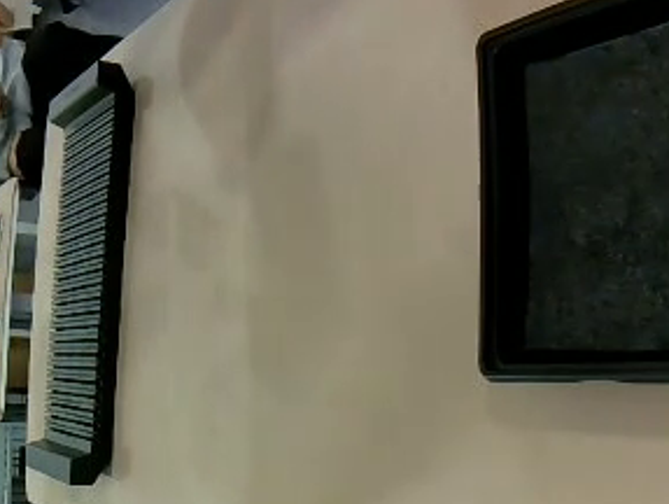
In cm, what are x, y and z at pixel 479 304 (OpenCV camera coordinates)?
(8.3, 2.9, 47.7)

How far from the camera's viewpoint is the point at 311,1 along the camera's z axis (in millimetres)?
663

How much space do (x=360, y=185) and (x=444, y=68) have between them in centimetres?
10.6

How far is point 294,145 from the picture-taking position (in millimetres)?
658

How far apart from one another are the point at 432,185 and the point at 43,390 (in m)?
0.750

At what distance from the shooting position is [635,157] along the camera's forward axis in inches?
15.31

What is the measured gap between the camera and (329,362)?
0.584 m

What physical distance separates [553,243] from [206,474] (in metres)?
0.411

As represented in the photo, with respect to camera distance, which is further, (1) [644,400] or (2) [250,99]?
(2) [250,99]

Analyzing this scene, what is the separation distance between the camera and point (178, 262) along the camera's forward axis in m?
0.797

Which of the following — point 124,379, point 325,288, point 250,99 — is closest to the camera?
point 325,288

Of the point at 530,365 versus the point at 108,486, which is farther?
the point at 108,486

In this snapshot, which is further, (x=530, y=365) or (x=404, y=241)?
(x=404, y=241)

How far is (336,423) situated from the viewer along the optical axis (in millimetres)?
568

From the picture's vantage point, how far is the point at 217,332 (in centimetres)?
72.0

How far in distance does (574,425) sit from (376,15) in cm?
32.6

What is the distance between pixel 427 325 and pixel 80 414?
21.07 inches

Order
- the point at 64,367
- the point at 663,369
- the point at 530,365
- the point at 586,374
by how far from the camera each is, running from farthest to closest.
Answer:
the point at 64,367 → the point at 530,365 → the point at 586,374 → the point at 663,369

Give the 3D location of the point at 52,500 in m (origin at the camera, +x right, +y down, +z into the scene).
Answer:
(-0.370, 0.323, 1.021)

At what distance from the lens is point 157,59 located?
0.901 m

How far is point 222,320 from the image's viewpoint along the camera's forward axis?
28.25 inches

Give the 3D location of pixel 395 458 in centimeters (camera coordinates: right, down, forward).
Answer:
(4.0, 12.8, 51.5)

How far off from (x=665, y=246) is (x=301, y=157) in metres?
0.337
